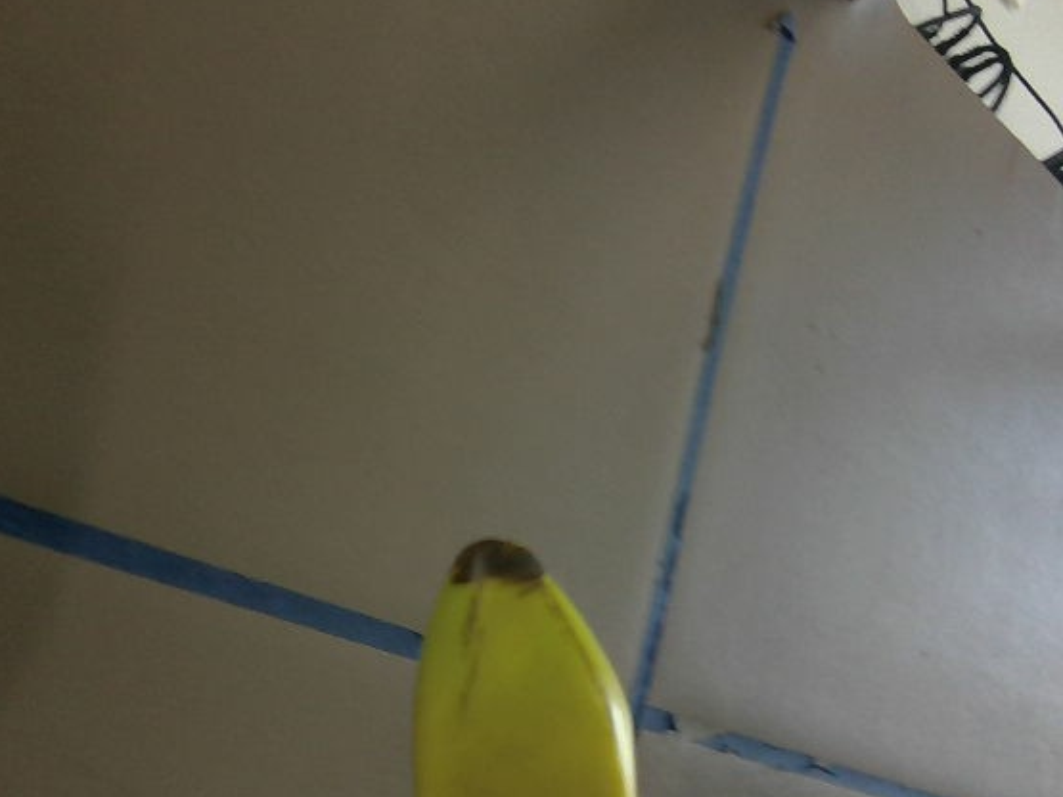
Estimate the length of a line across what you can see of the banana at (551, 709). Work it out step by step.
Real size ~ 2.9 cm
Opposite edges: (416, 709), (627, 709)
Size in pixels = 627 - 416 = 211 px
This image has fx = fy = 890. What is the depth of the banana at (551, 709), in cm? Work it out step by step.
Distance = focal length * real size / size in pixels = 890 * 2.9 / 211 = 12.2 cm
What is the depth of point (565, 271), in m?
0.358
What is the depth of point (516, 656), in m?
0.120
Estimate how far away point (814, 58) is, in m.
0.440
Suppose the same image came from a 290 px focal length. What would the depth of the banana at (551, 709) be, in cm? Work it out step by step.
Distance = focal length * real size / size in pixels = 290 * 2.9 / 211 = 4.0 cm
